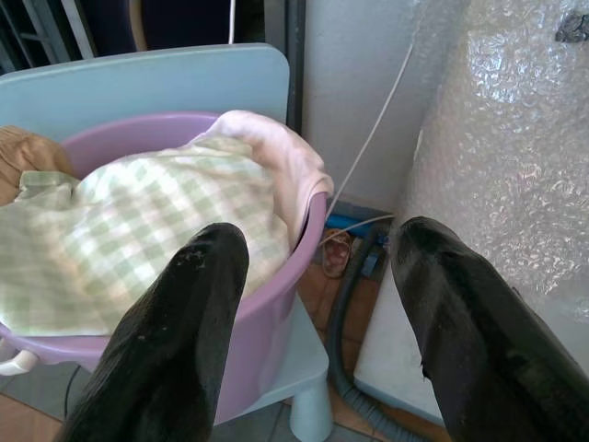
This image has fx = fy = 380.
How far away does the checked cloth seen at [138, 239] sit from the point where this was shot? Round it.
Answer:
31cm.
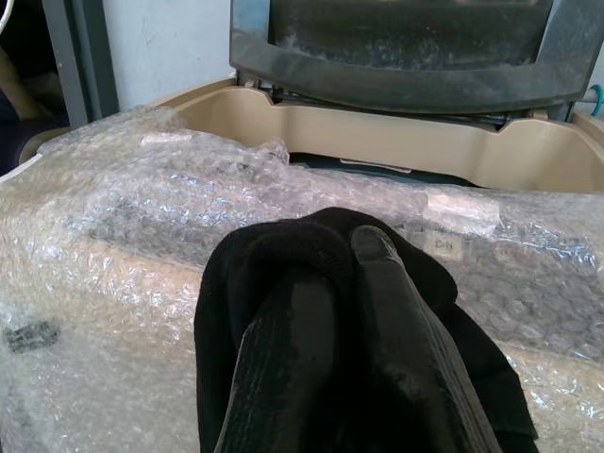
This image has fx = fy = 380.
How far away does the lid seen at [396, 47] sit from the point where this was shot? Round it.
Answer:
49cm.
